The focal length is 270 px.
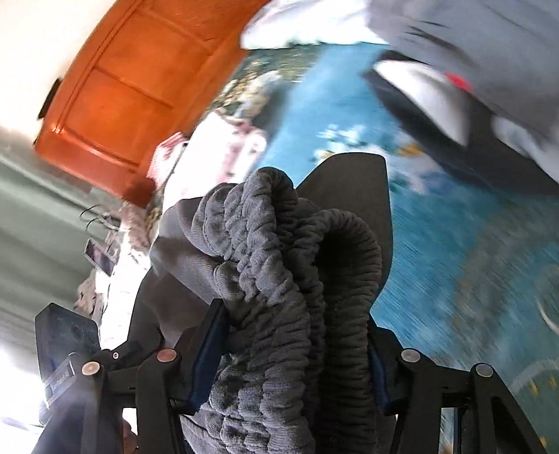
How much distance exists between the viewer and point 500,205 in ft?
0.59

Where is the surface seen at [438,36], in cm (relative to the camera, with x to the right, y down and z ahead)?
(14.3, -17.8, 16.3)

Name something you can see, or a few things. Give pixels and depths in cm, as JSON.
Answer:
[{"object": "bunched elastic waistband", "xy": [287, 286], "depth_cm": 8.7}]

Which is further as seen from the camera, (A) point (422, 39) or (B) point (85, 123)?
(B) point (85, 123)

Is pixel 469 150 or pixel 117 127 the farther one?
pixel 117 127

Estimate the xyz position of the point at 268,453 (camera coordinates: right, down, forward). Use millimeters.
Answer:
(-5, 77, 66)

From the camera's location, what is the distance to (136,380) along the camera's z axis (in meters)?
0.06

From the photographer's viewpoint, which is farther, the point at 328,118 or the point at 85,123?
the point at 85,123

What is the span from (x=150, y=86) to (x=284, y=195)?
1002 millimetres

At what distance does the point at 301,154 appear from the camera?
1.378ft

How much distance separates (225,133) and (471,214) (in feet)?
1.49

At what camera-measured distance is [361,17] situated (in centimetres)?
36.1

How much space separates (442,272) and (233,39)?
1081mm

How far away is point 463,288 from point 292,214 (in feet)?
0.61

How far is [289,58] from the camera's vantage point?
1.990 feet

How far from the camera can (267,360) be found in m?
0.08

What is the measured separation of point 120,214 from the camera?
2.877 ft

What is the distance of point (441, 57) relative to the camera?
0.522ft
